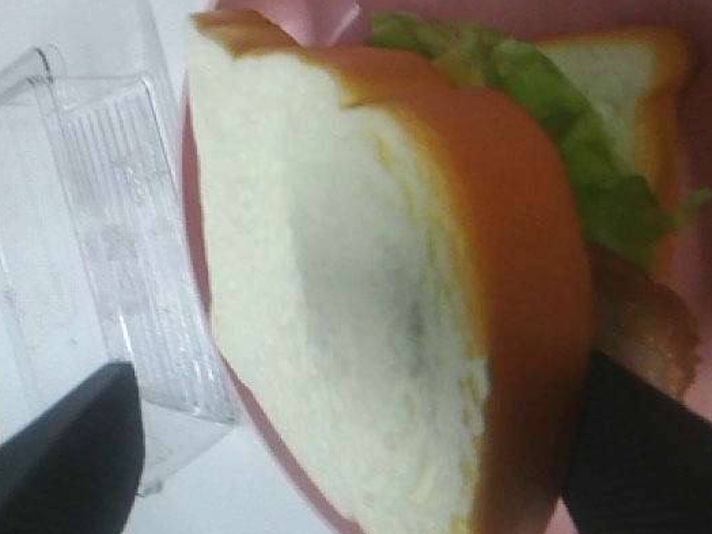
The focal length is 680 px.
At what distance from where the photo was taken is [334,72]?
0.335ft

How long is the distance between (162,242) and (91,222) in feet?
0.242

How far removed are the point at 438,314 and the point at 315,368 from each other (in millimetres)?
39

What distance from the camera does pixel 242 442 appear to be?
12.91 inches

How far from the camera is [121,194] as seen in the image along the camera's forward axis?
13.38 inches

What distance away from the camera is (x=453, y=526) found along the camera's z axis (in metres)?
0.102

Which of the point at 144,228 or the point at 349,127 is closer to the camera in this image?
the point at 349,127

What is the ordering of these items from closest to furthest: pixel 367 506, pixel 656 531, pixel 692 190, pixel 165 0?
pixel 656 531
pixel 367 506
pixel 692 190
pixel 165 0

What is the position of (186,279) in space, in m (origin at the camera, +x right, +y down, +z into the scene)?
(-0.080, 0.006, 0.318)

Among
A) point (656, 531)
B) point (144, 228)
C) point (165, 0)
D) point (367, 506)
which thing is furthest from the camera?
point (144, 228)

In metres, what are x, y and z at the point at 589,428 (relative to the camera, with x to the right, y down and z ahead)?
(0.034, 0.024, 0.104)

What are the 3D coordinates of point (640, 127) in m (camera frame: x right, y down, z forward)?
(0.054, -0.027, 0.132)

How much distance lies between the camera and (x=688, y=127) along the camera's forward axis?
140 millimetres

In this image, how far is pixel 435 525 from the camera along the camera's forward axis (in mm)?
106

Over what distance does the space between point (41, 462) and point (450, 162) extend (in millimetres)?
64

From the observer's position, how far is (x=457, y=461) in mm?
99

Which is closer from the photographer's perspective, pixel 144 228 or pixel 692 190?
pixel 692 190

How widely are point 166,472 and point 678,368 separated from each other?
0.233 metres

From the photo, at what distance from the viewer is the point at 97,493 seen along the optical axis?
100 millimetres

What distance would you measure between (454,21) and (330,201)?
62 millimetres

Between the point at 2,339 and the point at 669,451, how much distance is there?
593 mm

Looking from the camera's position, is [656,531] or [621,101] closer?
[656,531]

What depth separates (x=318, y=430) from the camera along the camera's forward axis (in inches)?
5.21
